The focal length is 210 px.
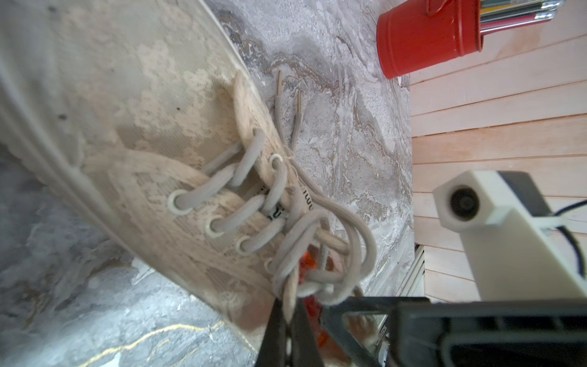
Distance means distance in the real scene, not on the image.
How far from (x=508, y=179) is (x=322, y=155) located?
5.50 inches

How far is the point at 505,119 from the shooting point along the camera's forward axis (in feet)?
1.342

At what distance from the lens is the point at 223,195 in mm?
91

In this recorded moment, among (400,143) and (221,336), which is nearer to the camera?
(221,336)

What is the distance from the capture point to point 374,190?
0.322 m

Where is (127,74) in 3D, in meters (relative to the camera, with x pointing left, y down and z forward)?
(0.067, -0.044, 0.086)

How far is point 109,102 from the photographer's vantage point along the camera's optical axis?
8.4cm

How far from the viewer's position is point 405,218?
0.441 m

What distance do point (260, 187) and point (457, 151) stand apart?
55.0 cm

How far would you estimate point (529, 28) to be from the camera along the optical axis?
36.3cm

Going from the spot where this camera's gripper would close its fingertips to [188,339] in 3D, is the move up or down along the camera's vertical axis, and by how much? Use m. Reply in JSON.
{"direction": "down", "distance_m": 0.039}

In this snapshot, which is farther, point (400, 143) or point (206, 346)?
point (400, 143)

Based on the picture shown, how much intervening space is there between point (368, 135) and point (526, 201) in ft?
0.653

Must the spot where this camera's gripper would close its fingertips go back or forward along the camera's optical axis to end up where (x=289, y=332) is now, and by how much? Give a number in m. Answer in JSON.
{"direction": "back", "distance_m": 0.020}

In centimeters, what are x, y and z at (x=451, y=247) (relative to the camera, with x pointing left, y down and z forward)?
(-41.7, 14.3, 52.3)

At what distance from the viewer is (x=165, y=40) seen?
93mm

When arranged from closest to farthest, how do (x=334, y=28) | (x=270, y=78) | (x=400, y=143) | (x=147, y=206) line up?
(x=147, y=206)
(x=270, y=78)
(x=334, y=28)
(x=400, y=143)

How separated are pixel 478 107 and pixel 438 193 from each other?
1.438 ft

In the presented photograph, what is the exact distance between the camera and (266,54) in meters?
0.164

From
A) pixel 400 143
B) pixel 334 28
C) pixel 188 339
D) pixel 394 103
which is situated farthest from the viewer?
pixel 400 143

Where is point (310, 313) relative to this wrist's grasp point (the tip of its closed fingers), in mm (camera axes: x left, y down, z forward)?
(-12, 11, 11)

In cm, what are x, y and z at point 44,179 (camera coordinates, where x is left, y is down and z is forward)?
(9.9, -0.3, 8.3)

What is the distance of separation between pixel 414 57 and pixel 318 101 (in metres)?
0.188

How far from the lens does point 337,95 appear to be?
237 millimetres

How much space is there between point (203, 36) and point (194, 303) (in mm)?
144

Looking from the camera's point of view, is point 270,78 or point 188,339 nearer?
point 188,339

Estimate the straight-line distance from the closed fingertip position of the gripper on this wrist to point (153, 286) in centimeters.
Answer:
7.8
